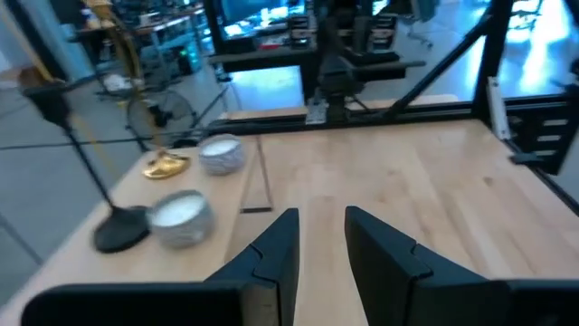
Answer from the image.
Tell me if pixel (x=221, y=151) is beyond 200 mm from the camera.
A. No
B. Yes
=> B
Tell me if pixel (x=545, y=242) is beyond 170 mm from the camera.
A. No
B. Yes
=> B
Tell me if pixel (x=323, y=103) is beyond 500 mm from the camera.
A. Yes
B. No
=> A
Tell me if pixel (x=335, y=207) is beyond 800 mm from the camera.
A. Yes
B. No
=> B
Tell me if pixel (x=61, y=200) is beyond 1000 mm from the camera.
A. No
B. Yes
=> B
